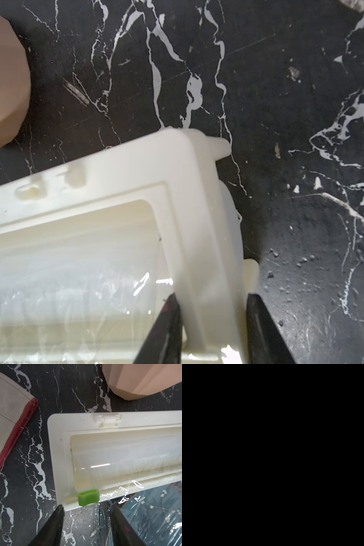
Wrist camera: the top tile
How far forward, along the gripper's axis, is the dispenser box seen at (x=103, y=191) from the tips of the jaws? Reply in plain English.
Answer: Depth-wise, along the approach, the dispenser box seen at (x=103, y=191) lies in front of the fingers by 1 centimeter.
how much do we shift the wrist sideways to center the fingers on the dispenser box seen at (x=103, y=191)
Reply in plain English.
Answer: The arm's lateral step to align the jaws with the dispenser box seen at (x=103, y=191) is 4 centimeters to the left.
